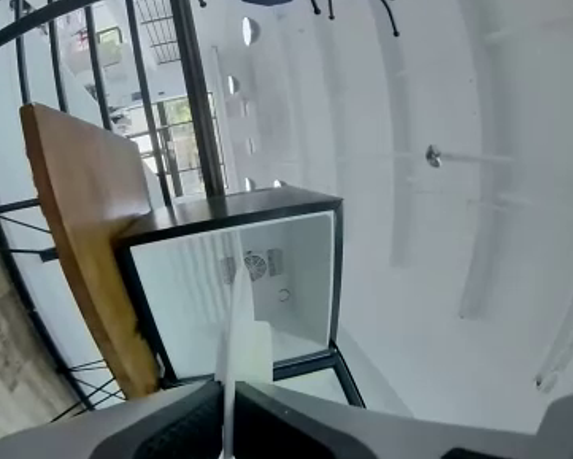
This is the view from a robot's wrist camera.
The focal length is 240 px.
1. is the spot at (315,381) more distant from the lens than the spot at (211,186)
True or false?
False
2. Guess how far the spot at (107,170) is from the lens. [m] Number only.
0.542
3. Based on this photo, what's the distance between the spot at (192,99) and the spot at (70,235)? [m] Number only.
0.896
4. Estimate depth: the spot at (70,235). [m] Number only.
0.322
5. closest to cam between the spot at (10,286) and the spot at (115,308)?
spot at (115,308)
6. More than 2 m between the camera and the spot at (192,99)? True or false?
False
